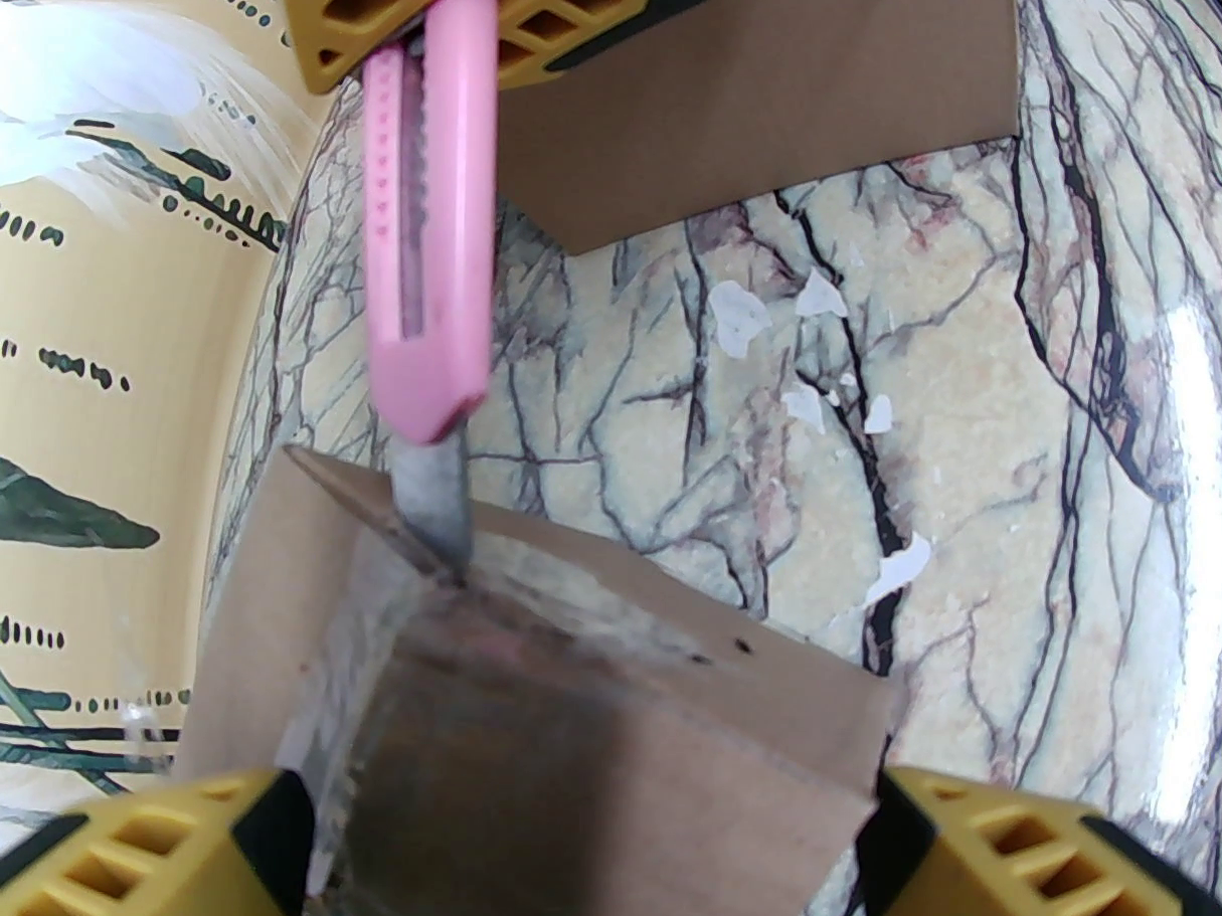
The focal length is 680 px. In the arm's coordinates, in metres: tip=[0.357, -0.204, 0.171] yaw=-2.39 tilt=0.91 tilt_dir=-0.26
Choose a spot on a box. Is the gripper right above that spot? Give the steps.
Box: at (761, 89)
Where the gripper would land: (549, 791)
Offset right in the picture ≈ 0.029 m
Offset up in the picture ≈ 0.211 m
Picture right, in the arm's axes = (cos(yaw), sin(yaw)) = (cos(-2.39), sin(-2.39)) = (-0.731, -0.683)
Picture up, in the arm's axes = (-sin(yaw), cos(yaw)) = (0.683, -0.731)
Move = offset right × picture right + offset up × picture up = 0.029 × (-0.731, -0.683) + 0.211 × (0.683, -0.731) = (0.123, -0.174) m
Goal = tip + move = (0.357, -0.204) + (0.123, -0.174) = (0.480, -0.378) m
Distance to move = √(0.123² + (-0.174)²) = 0.213 m
Lined up (within 0.02 m)? 0.213 ≥ 0.02, so no
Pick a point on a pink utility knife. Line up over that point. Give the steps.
Pink utility knife: at (430, 108)
Where the gripper would land: (549, 791)
Offset right in the picture ≈ -0.001 m
Offset up in the picture ≈ 0.100 m
Picture right, in the arm's axes = (cos(yaw), sin(yaw)) = (cos(-2.39), sin(-2.39)) = (-0.731, -0.683)
Picture up, in the arm's axes = (-sin(yaw), cos(yaw)) = (0.683, -0.731)
Move = offset right × picture right + offset up × picture up = -0.001 × (-0.731, -0.683) + 0.100 × (0.683, -0.731) = (0.069, -0.072) m
Goal = tip + move = (0.357, -0.204) + (0.069, -0.072) = (0.426, -0.276) m
Distance to move = √(0.069² + (-0.072)²) = 0.100 m
Lined up to begin with (within 0.02 m)? 0.100 ≥ 0.02, so no
